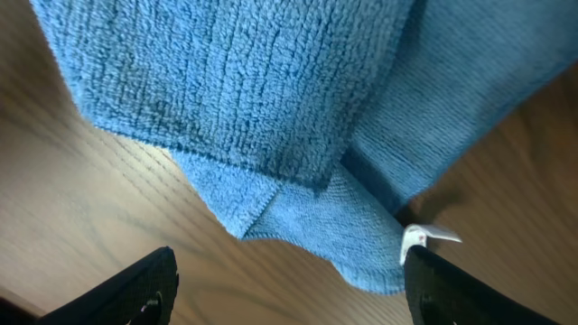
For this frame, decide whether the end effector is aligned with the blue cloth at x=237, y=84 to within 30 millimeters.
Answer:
No.
